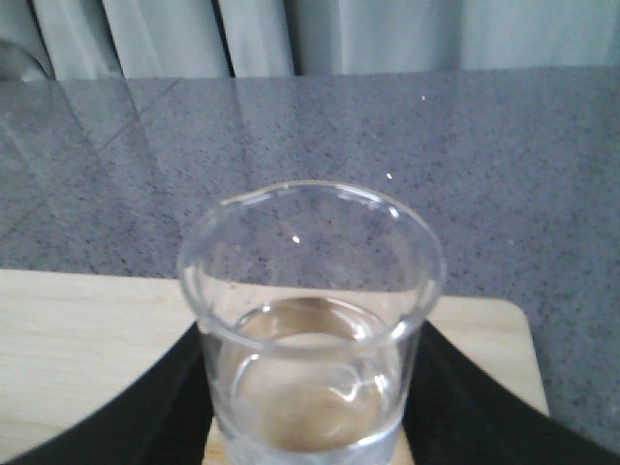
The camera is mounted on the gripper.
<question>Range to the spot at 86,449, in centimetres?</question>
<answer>6.5 centimetres</answer>
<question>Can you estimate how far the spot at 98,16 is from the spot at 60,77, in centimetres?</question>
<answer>9.3 centimetres</answer>
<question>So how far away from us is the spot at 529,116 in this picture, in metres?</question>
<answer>0.350 metres</answer>
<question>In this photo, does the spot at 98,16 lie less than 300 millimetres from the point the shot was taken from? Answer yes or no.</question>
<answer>no</answer>
